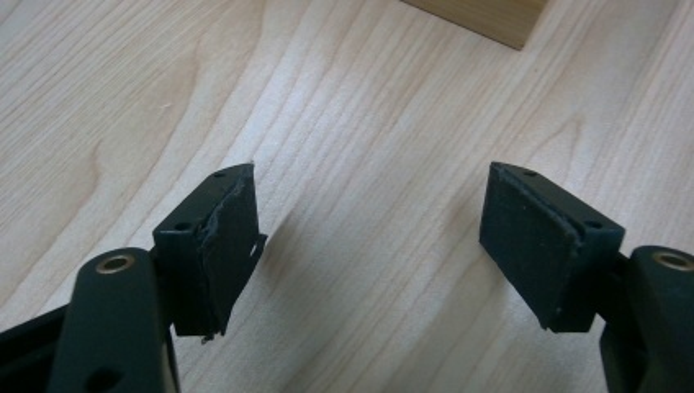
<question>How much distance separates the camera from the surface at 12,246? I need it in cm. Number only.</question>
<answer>11.5</answer>
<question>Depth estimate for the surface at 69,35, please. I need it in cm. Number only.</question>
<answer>14.6</answer>
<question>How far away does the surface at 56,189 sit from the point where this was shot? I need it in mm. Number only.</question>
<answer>121</answer>
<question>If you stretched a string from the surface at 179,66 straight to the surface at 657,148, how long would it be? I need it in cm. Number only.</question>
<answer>16.7</answer>
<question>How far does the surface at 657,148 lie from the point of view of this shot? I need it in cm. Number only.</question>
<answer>11.0</answer>
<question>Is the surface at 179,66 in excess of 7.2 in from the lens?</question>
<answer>no</answer>
